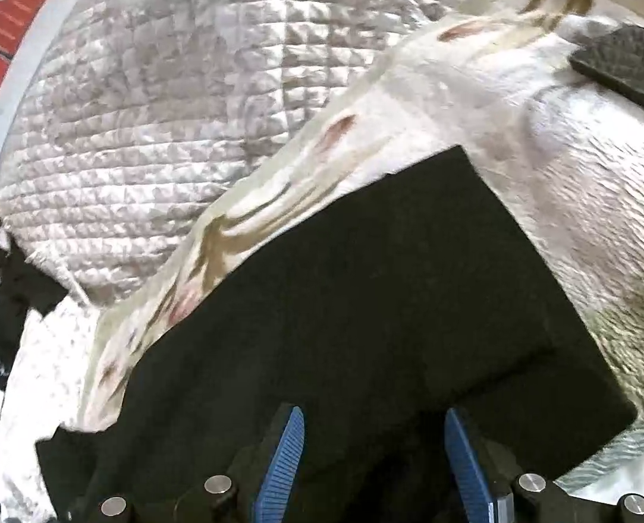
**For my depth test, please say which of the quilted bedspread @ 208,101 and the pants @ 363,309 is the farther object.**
the quilted bedspread

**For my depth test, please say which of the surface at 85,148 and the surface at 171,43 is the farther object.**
the surface at 85,148

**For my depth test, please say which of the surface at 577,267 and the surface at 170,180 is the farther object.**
the surface at 170,180

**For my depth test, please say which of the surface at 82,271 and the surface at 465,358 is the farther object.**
the surface at 82,271

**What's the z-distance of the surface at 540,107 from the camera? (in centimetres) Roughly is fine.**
18cm

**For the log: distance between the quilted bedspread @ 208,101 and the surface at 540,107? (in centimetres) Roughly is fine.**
45cm

